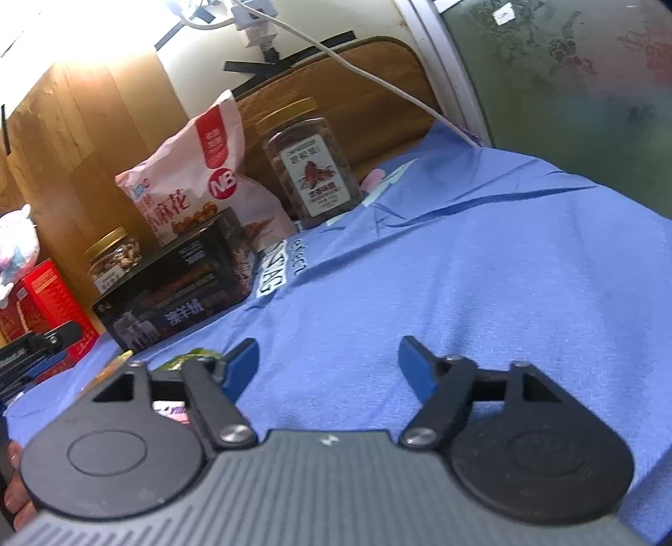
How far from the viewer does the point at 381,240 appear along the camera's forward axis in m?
0.265

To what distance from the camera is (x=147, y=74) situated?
38.7 cm

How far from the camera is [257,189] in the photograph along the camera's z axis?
418mm

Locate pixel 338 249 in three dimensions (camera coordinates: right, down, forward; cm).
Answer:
(1.1, -1.8, 27.5)

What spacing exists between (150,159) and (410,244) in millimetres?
402

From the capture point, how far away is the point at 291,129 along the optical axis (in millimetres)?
367

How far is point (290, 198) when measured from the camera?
414 millimetres

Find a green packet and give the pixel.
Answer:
(175, 363)

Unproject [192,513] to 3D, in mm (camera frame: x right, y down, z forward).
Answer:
(-21, 38, 35)

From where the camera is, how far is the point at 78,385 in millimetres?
319

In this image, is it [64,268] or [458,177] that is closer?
[458,177]

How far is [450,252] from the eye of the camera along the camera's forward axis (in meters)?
0.210

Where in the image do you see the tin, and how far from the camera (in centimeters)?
(177, 290), 30.9 centimeters

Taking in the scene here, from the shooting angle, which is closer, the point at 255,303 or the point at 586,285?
the point at 586,285

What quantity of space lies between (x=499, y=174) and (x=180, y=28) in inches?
20.85

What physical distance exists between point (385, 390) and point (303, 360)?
0.062m

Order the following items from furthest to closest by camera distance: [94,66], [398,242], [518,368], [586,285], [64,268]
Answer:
[64,268], [94,66], [398,242], [586,285], [518,368]

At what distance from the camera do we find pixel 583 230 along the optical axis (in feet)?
0.513

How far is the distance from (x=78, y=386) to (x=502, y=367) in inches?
18.99
